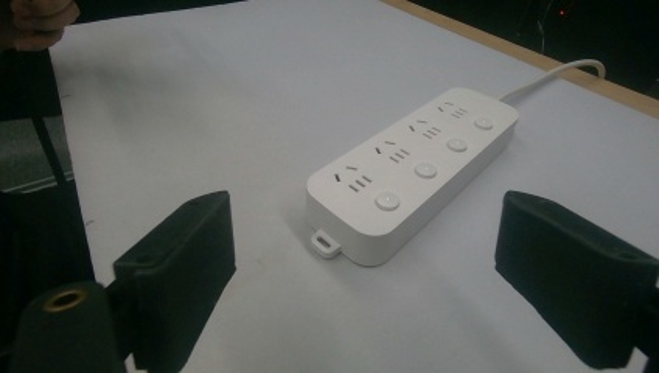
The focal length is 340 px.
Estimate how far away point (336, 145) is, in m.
0.297
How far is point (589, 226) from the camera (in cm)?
7.6
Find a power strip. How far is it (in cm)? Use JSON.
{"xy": [381, 190], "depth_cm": 21.5}
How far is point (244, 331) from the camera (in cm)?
17.8
